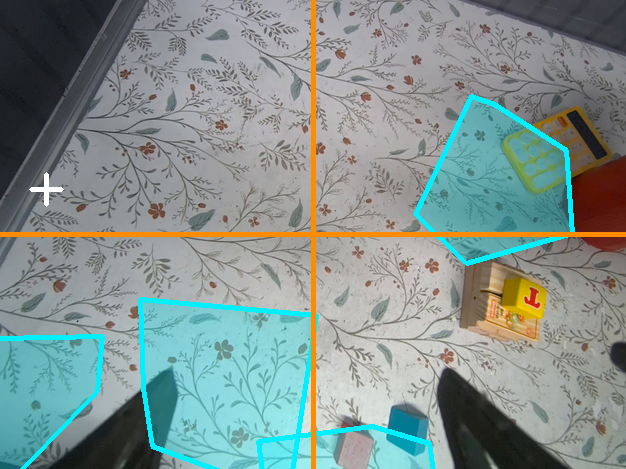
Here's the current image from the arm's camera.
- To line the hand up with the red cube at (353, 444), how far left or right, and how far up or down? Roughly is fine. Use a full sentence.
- To aim the arm at the red cube at (353, 444), jog it 5 centimeters to the right and 20 centimeters down.
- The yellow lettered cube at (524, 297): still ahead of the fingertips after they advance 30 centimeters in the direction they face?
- no
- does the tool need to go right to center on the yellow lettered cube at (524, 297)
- yes
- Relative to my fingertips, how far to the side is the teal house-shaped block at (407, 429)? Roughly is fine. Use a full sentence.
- To line the gripper up with the teal house-shaped block at (407, 429), it needs to move 10 centimeters to the right.
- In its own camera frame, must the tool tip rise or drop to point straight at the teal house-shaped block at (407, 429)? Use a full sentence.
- In the camera picture, the jaws need to travel toward the teal house-shaped block at (407, 429) by going down.
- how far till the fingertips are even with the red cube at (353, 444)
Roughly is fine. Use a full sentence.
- For the fingertips to be even with the red cube at (353, 444), the arm must advance 8 centimeters.
